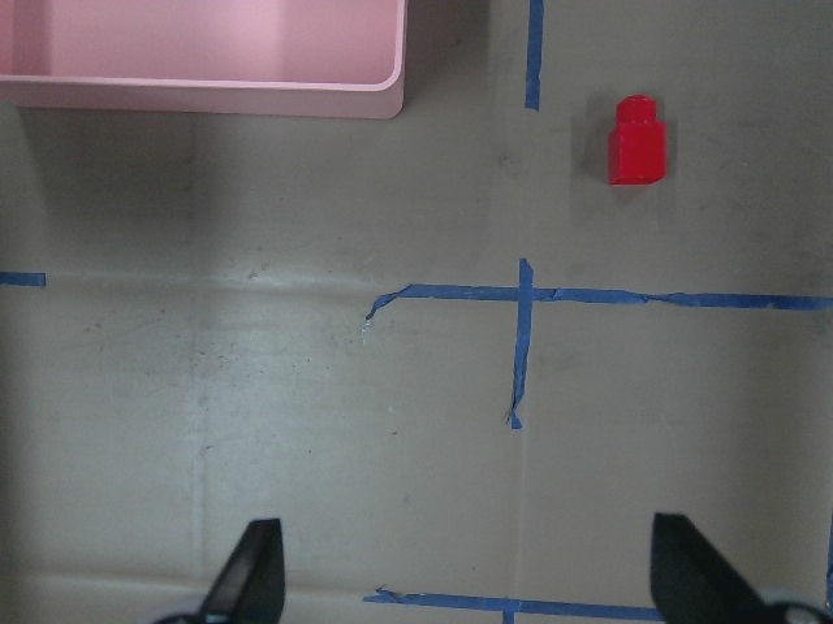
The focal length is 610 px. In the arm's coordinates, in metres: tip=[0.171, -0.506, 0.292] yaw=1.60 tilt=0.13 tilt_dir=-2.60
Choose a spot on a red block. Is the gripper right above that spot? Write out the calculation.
Red block: at (638, 139)
Going straight down, the gripper lands at: (462, 389)
Gap right in the image ≈ 0.121 m
Gap up in the image ≈ 0.171 m
Image right, in the arm's axes = (cos(yaw), sin(yaw)) = (cos(1.60), sin(1.60)) = (-0.029, 1.000)
Image up, in the arm's axes = (-sin(yaw), cos(yaw)) = (-1.000, -0.029)
Move = gap right * image right + gap up * image up = 0.121 * (-0.029, 1.000) + 0.171 * (-1.000, -0.029) = (-0.175, 0.116) m
New position = tip + move = (0.171, -0.506) + (-0.175, 0.116) = (-0.004, -0.390) m
Distance to move = sqrt((-0.175)^2 + 0.116^2) = 0.210 m
Lined up (within 0.02 m)? 0.210 >= 0.02, so no
